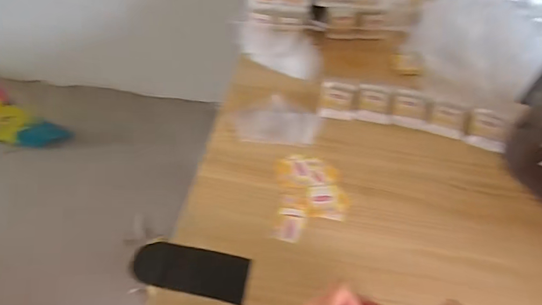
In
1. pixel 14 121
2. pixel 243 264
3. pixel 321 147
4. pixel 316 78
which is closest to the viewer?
pixel 243 264

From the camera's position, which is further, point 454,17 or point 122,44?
point 122,44

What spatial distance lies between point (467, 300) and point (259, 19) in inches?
23.97

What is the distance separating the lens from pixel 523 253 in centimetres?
52.2

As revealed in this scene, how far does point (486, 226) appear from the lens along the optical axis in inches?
21.57

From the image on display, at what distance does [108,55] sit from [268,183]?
116.7 centimetres

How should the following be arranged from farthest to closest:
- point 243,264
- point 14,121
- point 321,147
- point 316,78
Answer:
point 14,121 > point 316,78 > point 321,147 > point 243,264

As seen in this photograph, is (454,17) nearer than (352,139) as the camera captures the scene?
No

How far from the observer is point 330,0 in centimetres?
71.3

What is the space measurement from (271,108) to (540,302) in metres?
0.478

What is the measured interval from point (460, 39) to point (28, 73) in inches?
56.52

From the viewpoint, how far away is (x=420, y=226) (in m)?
0.562

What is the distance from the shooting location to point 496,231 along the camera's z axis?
54.3cm

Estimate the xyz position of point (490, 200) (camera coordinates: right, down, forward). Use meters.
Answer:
(0.322, 0.070, 0.558)

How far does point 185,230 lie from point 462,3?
2.035ft

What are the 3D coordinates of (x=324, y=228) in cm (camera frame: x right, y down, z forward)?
(7.7, 11.0, 54.9)

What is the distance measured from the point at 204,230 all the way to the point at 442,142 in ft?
1.320

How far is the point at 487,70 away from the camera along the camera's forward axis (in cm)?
63.6

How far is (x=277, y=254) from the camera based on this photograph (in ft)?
1.749

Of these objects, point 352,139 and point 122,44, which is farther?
point 122,44

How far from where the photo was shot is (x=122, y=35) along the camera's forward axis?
1.459 meters

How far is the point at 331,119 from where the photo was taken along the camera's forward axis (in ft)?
2.144

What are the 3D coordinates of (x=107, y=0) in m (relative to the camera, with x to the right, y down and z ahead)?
(-0.607, -0.565, 1.419)
